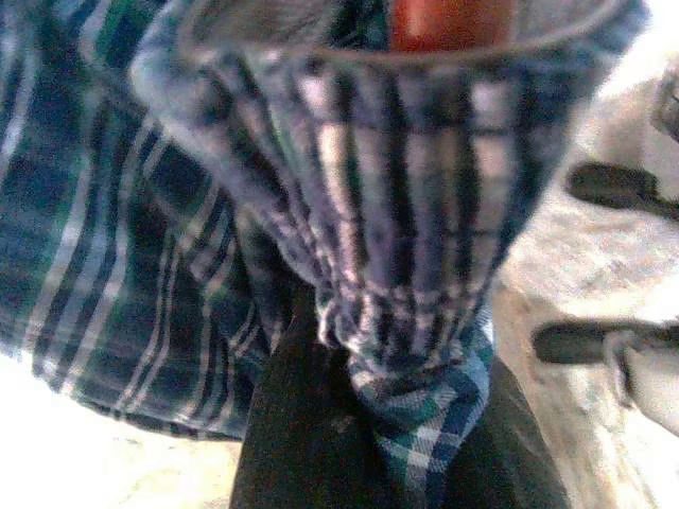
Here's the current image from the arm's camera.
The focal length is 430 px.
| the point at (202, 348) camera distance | 100 mm. |
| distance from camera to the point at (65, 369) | 92 mm. |
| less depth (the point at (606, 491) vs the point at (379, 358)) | The point at (379, 358). |
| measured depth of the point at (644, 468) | 612 mm. |
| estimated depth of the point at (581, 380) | 637 mm. |
